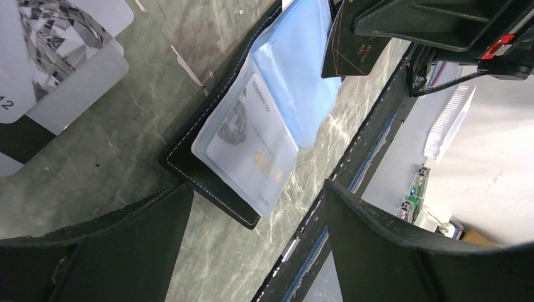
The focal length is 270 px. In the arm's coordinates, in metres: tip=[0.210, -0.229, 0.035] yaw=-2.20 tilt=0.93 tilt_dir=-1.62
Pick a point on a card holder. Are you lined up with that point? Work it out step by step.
Card holder: at (179, 160)
Going straight down, the gripper lands at: (234, 174)
Gap right in the picture ~ -0.033 m
Gap up in the picture ~ 0.021 m
Picture right, in the arm's axes = (cos(yaw), sin(yaw)) = (cos(-2.20), sin(-2.20)) = (-0.589, -0.808)
Picture up, in the arm's axes = (-sin(yaw), cos(yaw)) = (0.808, -0.589)
Move = gap right * picture right + gap up * picture up = -0.033 * (-0.589, -0.808) + 0.021 * (0.808, -0.589) = (0.036, 0.014) m
Goal = tip + move = (0.210, -0.229) + (0.036, 0.014) = (0.246, -0.215) m
Distance to move = sqrt(0.036**2 + 0.014**2) = 0.039 m
Lined up (within 0.02 m)? 0.039 >= 0.02, so no
